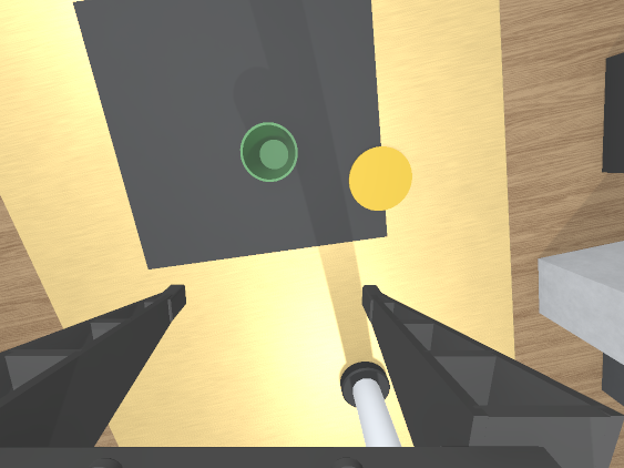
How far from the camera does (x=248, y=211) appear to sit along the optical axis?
466 mm

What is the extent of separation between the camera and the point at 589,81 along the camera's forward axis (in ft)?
3.796

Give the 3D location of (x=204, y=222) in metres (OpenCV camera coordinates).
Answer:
(-0.175, -0.018, 0.466)

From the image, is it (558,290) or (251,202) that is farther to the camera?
(558,290)

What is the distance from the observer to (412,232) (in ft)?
1.609

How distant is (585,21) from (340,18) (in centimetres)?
128.2

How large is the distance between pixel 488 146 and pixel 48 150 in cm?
67.6

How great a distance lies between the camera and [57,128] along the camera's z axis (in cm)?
42.0

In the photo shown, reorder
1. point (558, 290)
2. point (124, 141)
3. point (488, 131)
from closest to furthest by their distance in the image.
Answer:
point (124, 141), point (488, 131), point (558, 290)

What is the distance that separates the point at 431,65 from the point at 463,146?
0.425 ft

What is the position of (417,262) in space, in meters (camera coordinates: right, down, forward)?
(0.180, 0.049, 0.504)

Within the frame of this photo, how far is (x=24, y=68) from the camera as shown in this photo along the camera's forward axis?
399 millimetres

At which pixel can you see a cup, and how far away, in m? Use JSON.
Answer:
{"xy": [268, 152], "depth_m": 0.442}

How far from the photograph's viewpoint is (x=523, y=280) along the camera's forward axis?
1.346 meters

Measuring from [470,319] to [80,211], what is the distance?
689 millimetres

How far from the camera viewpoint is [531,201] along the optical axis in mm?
1259

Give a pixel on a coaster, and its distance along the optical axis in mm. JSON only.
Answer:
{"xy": [380, 177], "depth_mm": 461}

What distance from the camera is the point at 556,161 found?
1.225 metres
